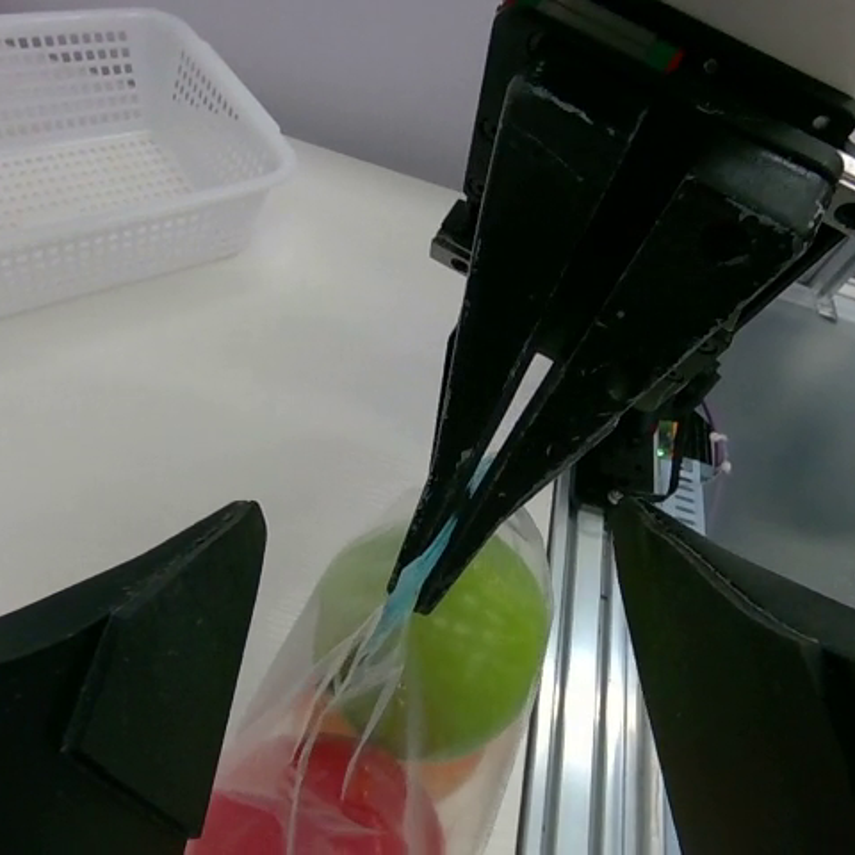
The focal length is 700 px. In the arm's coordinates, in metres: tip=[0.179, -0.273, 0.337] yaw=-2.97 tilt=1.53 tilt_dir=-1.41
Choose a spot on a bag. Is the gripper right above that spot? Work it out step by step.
Bag: at (428, 734)
Spot straight below the gripper: (423, 549)
Gap right in the image ≈ 0.014 m
Gap up in the image ≈ -0.025 m
Image right, in the arm's axes = (cos(yaw), sin(yaw)) = (cos(-2.97), sin(-2.97)) = (-0.985, -0.171)
Image up, in the arm's axes = (-sin(yaw), cos(yaw)) = (0.171, -0.985)
Move = gap right * image right + gap up * image up = 0.014 * (-0.985, -0.171) + (-0.025) * (0.171, -0.985) = (-0.018, 0.022) m
New position = tip + move = (0.179, -0.273) + (-0.018, 0.022) = (0.161, -0.251) m
Length of the move = sqrt((-0.018)^2 + 0.022^2) = 0.028 m
Lined up (within 0.02 m)? 0.028 >= 0.02, so no
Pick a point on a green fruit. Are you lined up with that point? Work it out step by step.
Green fruit: at (476, 651)
Spot straight below the gripper: (423, 549)
Gap right in the image ≈ 0.024 m
Gap up in the image ≈ -0.006 m
Image right, in the arm's axes = (cos(yaw), sin(yaw)) = (cos(-2.97), sin(-2.97)) = (-0.985, -0.171)
Image up, in the arm's axes = (-sin(yaw), cos(yaw)) = (0.171, -0.985)
Move = gap right * image right + gap up * image up = 0.024 * (-0.985, -0.171) + (-0.006) * (0.171, -0.985) = (-0.025, 0.002) m
New position = tip + move = (0.179, -0.273) + (-0.025, 0.002) = (0.154, -0.271) m
Length of the move = sqrt((-0.025)^2 + 0.002^2) = 0.025 m
Lined up (within 0.02 m)? 0.025 >= 0.02, so no
